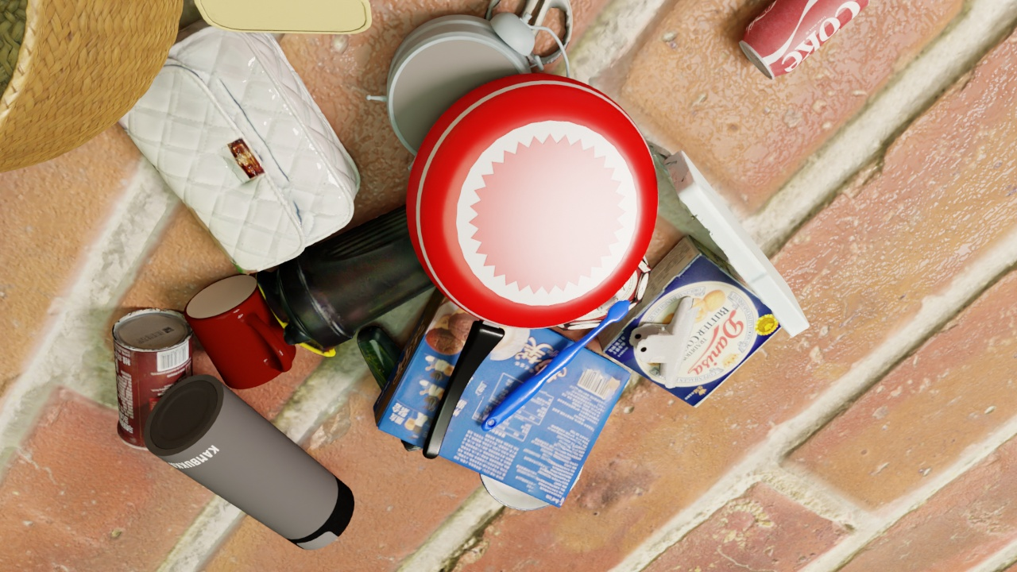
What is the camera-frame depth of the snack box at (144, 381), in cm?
70.4
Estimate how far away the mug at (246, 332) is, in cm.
67.5
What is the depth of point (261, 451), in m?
0.694
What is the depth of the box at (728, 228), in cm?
65.5
